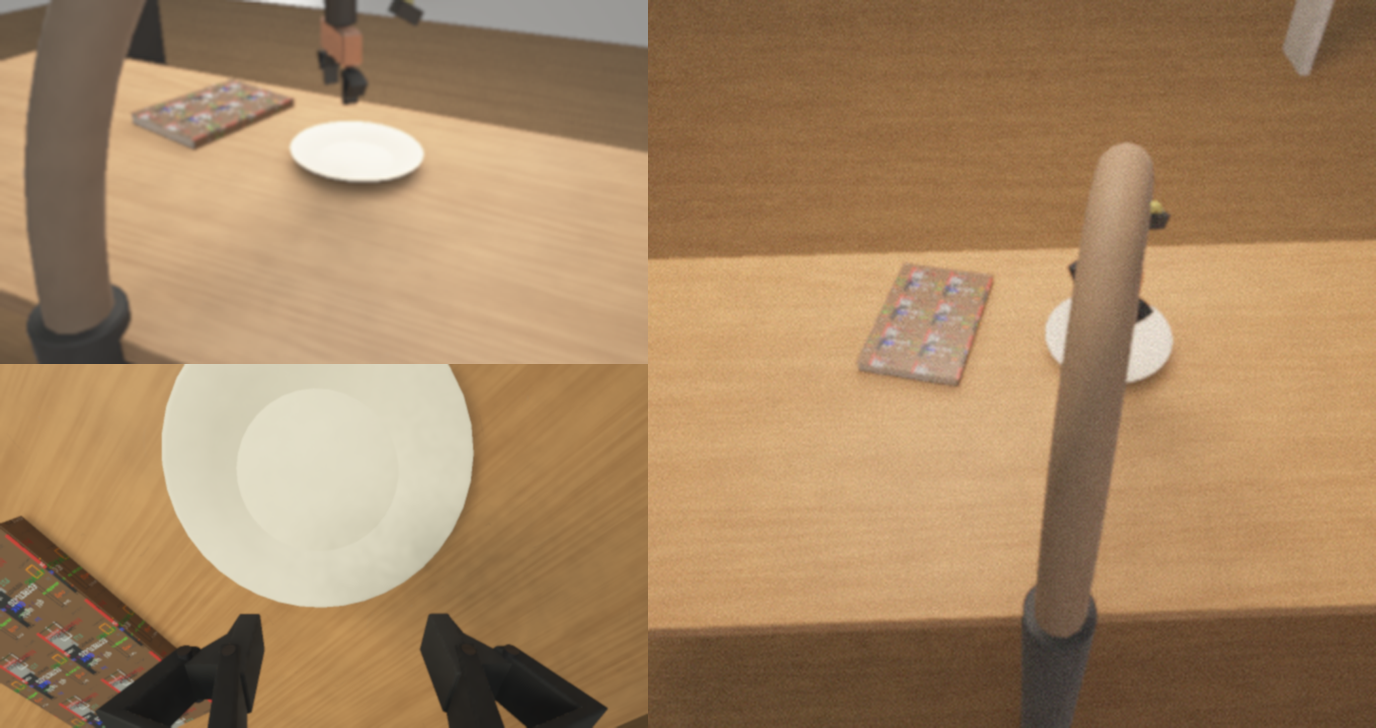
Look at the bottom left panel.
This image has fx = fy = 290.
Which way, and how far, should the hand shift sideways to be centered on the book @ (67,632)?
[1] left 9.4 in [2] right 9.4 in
1

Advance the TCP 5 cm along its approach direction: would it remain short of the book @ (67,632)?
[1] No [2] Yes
2

